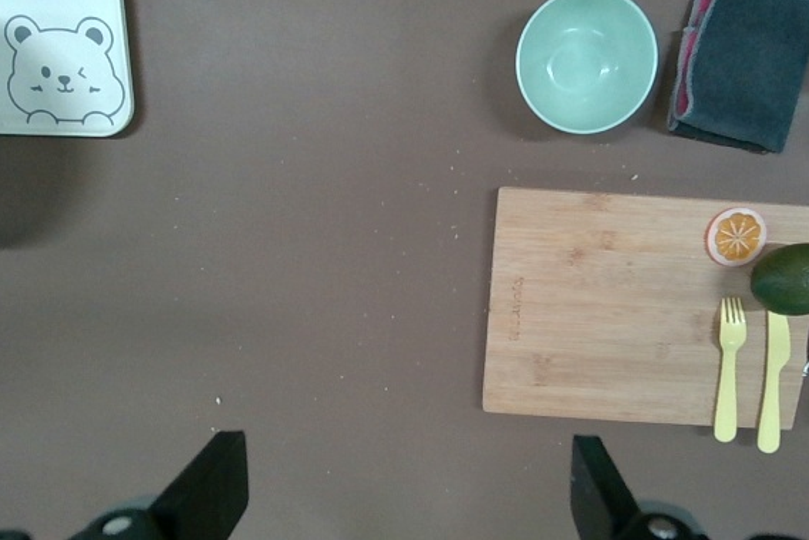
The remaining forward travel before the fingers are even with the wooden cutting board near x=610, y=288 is 15.1 in.
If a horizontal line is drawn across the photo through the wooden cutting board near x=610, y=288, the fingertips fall below it.
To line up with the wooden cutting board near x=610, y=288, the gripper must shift right.
